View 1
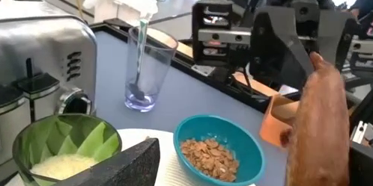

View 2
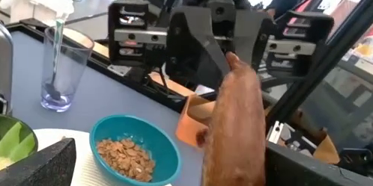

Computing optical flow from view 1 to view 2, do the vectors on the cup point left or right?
left
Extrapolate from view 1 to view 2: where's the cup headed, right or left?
left
